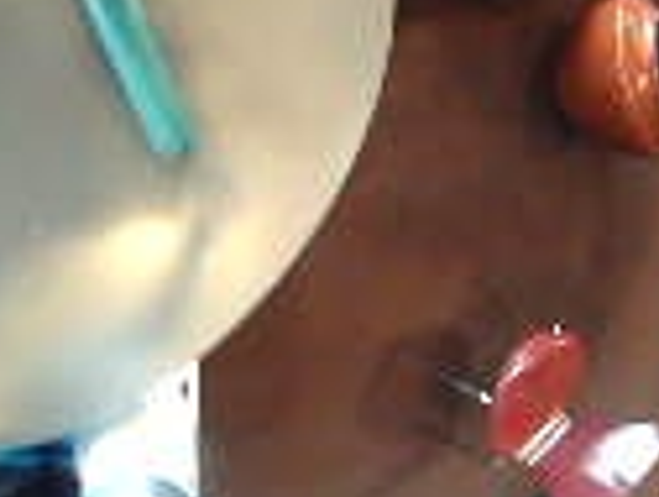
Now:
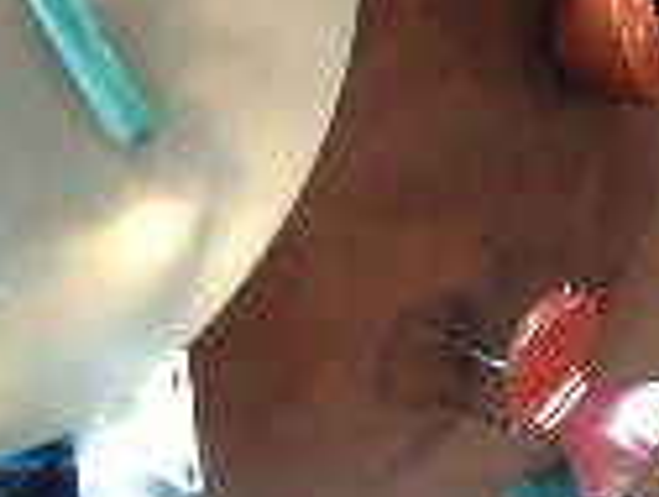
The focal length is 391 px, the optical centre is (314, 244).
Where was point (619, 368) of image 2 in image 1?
[603, 410]
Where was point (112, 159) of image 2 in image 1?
[148, 166]
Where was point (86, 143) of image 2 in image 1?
[124, 148]
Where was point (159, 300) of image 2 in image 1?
[183, 307]
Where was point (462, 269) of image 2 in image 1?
[455, 303]
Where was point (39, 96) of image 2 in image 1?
[84, 98]
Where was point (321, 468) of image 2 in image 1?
[302, 492]
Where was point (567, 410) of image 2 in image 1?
[549, 448]
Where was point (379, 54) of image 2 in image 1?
[389, 88]
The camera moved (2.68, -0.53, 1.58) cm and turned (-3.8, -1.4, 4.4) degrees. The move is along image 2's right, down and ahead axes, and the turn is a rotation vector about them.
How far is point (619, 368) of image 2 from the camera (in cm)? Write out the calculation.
In image 1: (603, 410)
Lens distortion: too large to triangulate
Depth ≈ 204.8 cm
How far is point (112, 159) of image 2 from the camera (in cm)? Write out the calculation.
In image 1: (148, 166)
Lens distortion: too large to triangulate
Depth ≈ 27.6 cm
